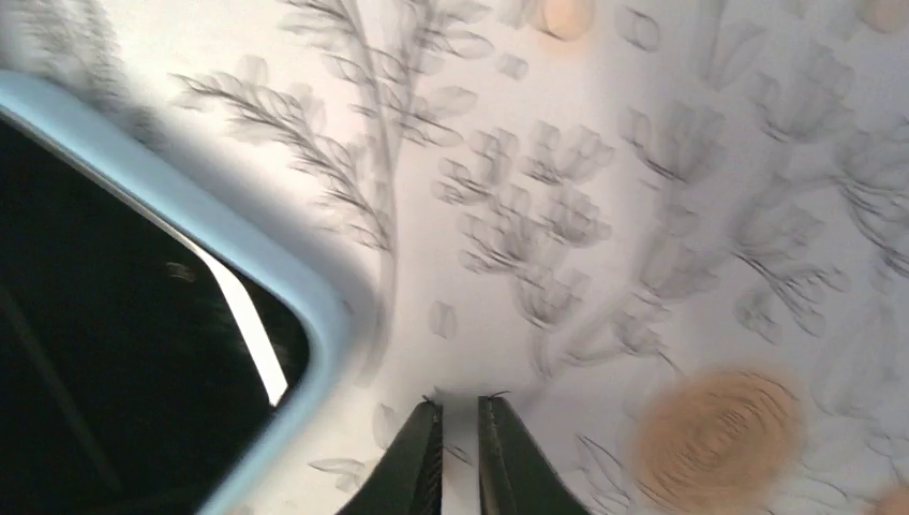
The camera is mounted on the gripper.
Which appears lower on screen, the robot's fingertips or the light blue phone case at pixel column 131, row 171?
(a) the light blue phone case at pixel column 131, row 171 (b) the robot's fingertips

(b)

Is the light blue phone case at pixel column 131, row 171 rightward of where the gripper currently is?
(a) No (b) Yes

(a)

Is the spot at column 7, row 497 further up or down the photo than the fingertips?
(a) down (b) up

(a)

